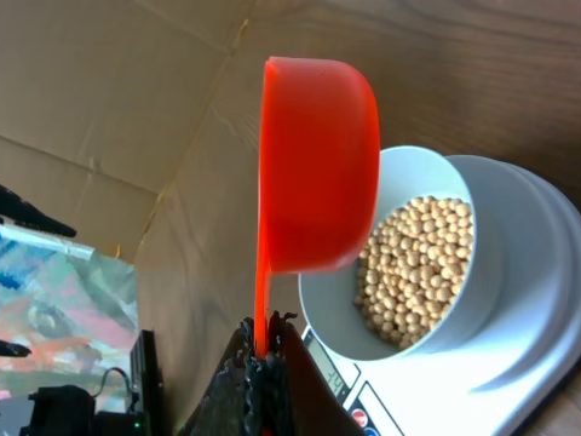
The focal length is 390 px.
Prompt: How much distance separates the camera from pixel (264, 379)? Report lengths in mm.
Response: It's about 72 mm away.

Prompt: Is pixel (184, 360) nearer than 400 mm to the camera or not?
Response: no

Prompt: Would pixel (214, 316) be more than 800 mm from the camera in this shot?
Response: no

